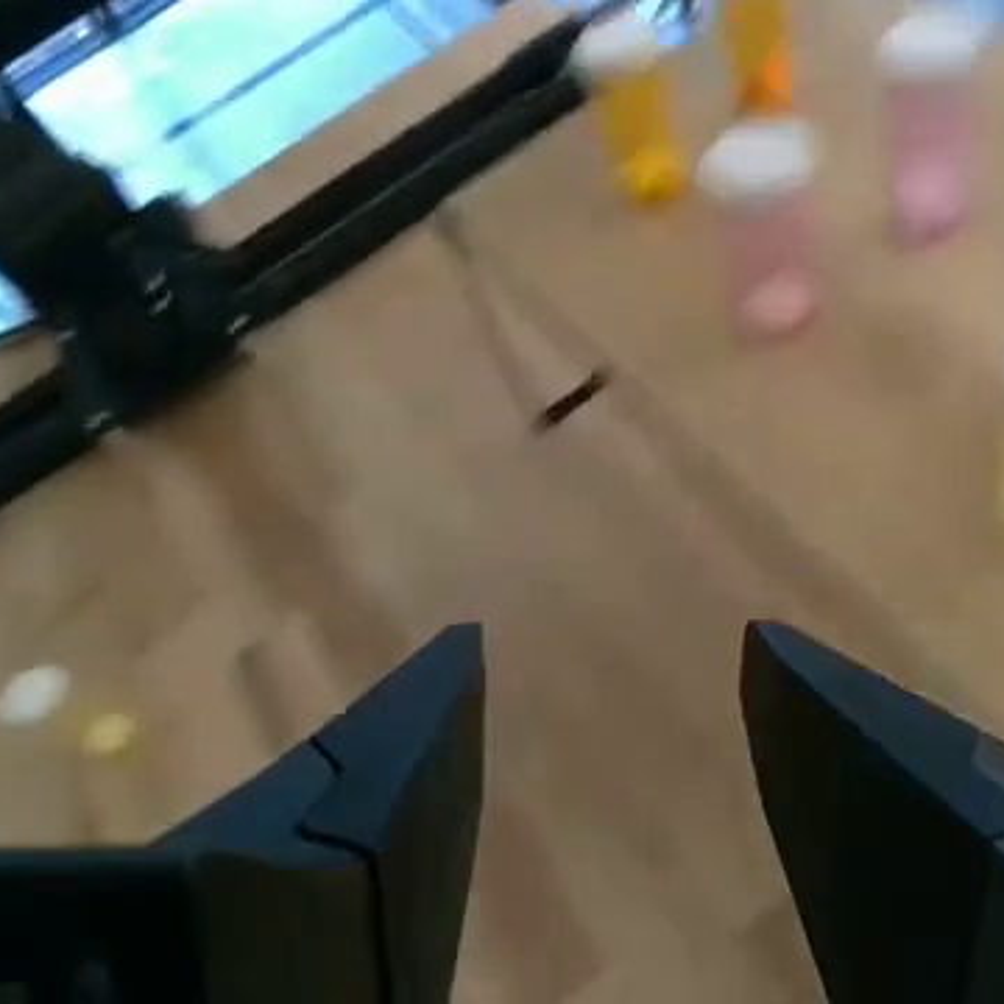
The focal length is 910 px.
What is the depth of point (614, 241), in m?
0.329
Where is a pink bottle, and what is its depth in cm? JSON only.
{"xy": [757, 165], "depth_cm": 23.5}
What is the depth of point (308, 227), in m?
0.634
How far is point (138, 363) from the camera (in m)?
0.575
